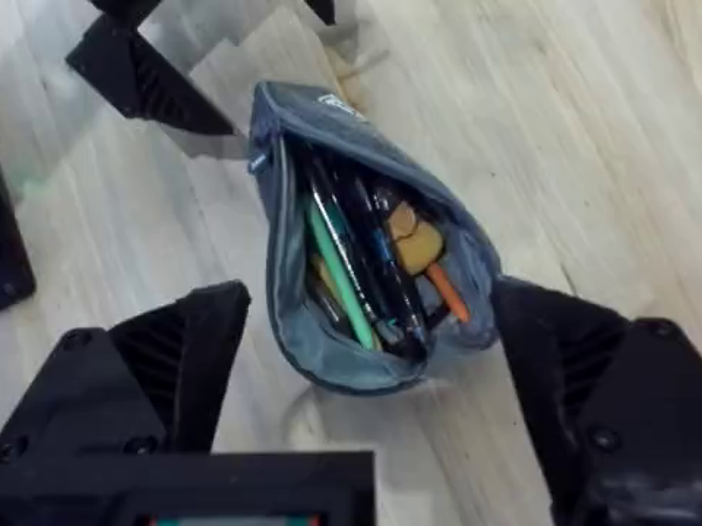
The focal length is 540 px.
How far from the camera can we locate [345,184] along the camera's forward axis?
0.361 metres

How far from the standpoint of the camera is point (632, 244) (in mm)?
363

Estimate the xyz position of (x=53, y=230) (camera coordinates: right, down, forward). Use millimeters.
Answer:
(-242, -27, 441)

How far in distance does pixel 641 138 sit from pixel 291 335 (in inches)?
10.92

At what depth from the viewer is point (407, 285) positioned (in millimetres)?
353

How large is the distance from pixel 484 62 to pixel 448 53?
0.028 m

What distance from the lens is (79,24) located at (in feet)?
1.501

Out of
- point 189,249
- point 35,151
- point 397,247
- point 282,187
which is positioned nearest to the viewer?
point 282,187

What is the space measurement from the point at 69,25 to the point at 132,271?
0.730 ft

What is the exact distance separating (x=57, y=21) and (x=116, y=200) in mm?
172

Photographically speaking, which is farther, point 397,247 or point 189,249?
point 189,249

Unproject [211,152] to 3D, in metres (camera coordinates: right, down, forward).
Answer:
(-0.110, -0.087, 0.425)

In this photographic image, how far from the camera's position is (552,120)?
38.1 cm

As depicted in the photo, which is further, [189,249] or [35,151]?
[35,151]

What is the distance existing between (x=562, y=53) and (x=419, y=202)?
0.162 m

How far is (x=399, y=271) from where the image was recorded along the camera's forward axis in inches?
13.89

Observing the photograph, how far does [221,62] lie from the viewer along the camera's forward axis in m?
0.431

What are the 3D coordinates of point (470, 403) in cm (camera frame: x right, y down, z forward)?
(8.3, 9.8, 37.1)

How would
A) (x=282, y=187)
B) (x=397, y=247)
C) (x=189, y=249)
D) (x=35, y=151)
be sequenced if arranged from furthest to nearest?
(x=35, y=151) > (x=189, y=249) > (x=397, y=247) > (x=282, y=187)

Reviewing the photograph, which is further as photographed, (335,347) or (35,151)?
(35,151)

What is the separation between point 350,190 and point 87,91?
0.255 metres

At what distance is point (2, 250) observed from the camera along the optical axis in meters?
0.434

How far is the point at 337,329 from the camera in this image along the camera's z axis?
0.363 m
